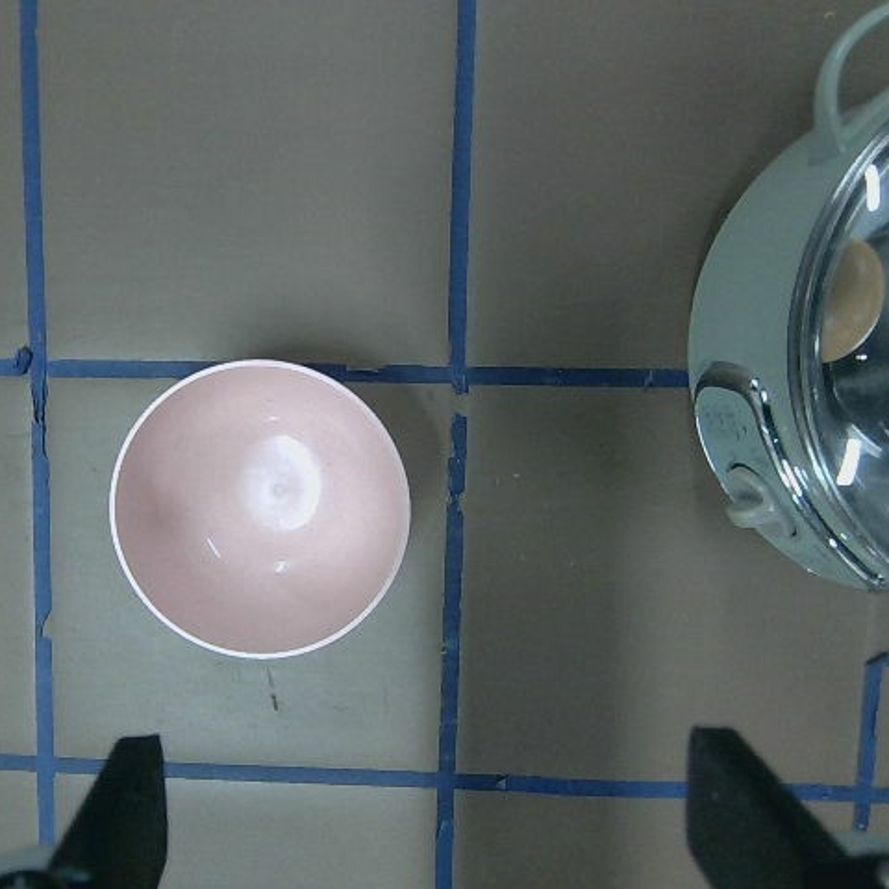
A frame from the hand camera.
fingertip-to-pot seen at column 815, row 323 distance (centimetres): 27.6
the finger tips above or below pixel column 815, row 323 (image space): below
